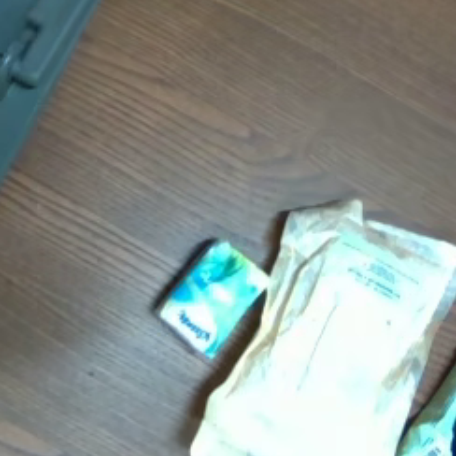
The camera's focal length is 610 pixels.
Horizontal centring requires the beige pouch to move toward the left.
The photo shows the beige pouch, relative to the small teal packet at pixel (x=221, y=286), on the right.
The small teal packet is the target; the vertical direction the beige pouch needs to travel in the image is up.
